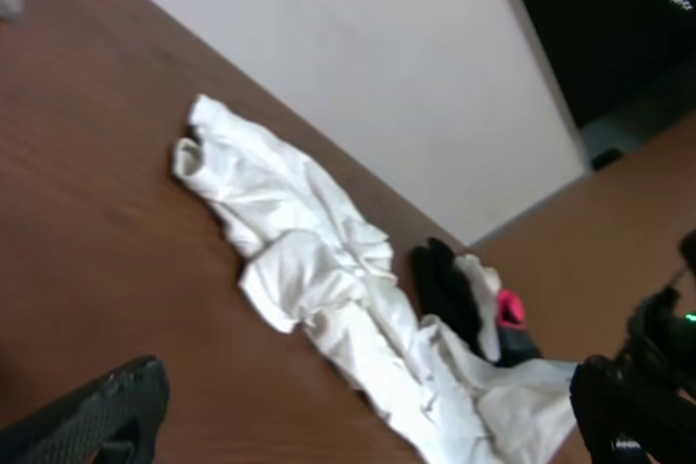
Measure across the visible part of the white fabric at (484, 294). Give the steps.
True size ≈ 14.9 cm
Endpoints: (472, 255), (498, 339)
Size in pixels = √((498 − 472)² + (339 − 255)²) = 88 px
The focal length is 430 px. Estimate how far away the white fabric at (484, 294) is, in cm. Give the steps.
Depth = focal length × true size / size in pixels = 430 × 14.9 / 88 = 72.8 cm
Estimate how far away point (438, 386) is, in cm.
50.8
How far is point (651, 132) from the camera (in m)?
1.018
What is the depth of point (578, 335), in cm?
94.2
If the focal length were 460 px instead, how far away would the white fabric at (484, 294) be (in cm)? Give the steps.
Depth = focal length × true size / size in pixels = 460 × 14.9 / 88 = 77.9 cm
